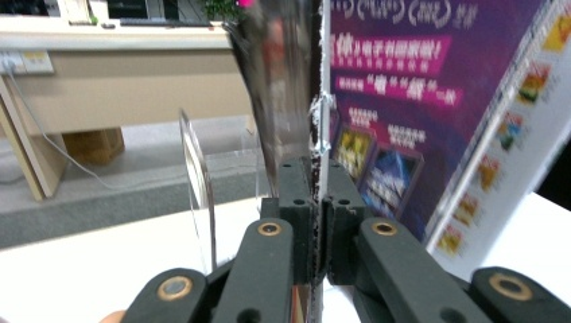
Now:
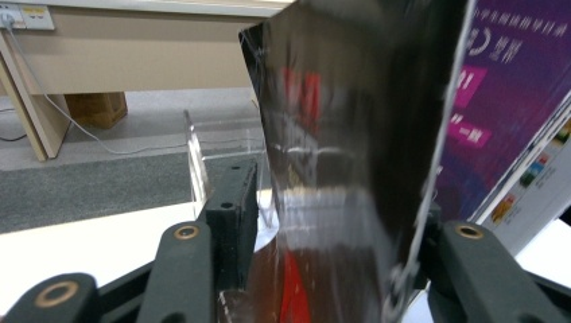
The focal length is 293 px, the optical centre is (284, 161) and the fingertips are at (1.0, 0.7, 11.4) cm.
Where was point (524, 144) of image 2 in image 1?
[492, 93]
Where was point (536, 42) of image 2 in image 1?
[487, 2]
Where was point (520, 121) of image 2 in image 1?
[486, 74]
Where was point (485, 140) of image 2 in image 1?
[459, 99]
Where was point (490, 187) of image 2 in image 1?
[469, 139]
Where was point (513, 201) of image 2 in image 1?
[498, 166]
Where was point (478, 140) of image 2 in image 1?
[454, 101]
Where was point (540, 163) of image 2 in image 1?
[516, 124]
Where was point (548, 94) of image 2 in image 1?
[506, 45]
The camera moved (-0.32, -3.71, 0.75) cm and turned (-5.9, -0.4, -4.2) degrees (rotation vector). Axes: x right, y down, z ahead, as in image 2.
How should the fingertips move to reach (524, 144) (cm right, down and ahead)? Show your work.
Match in image 1: (492, 93)
Lens distortion: small
Without the rotation = (492, 93) rotated by (5.9, 0.4, 4.2) degrees = (507, 76)
Shift in y = 76 − 144 = -68 px
Pixels from centre = 76 − 161 = -85 px
Depth = (focal length × move down − pixels from centre × move ahead) ÷ shift = (293 × (-3.71) − (-85) × 0.75) ÷ (-68) = (-1087.03 − (-63.75)) ÷ (-68) = -1023.28 ÷ (-68) = 15.0 cm
Right of the camera = (x − centre x) × depth ÷ focal length = (524 − 284) × 15.0 ÷ 293 = 12.3 cm
Down from the camera = (y − centre y) × depth ÷ focal length = (144 − 161) × 15.0 ÷ 293 = -0.9 cm
Offset = (right, down, depth) − fingertips = (12.3, -0.9, 15.0) − (1.0, 0.7, 11.4) = (11.3, -1.6, 3.6) cm
Between the fingers? no
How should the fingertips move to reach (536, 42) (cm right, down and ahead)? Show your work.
Match in image 1: (487, 2)
Lens distortion: small
Without the rotation = (487, 2) rotated by (5.9, 0.4, 4.2) degrees = (516, -24)
Shift in y = -24 − 42 = -66 px
Pixels from centre = -24 − 161 = -185 px
Depth = (focal length × move down − pixels from centre × move ahead) ÷ shift = (293 × (-3.71) − (-185) × 0.75) ÷ (-66) = (-1087.03 − (-138.75)) ÷ (-66) = -948.28 ÷ (-66) = 14.4 cm
Right of the camera = (x − centre x) × depth ÷ focal length = (536 − 284) × 14.4 ÷ 293 = 12.4 cm
Down from the camera = (y − centre y) × depth ÷ focal length = (42 − 161) × 14.4 ÷ 293 = -5.8 cm
Offset = (right, down, depth) − fingertips = (12.4, -5.8, 14.4) − (1.0, 0.7, 11.4) = (11.4, -6.5, 3.0) cm
Between the fingers? no
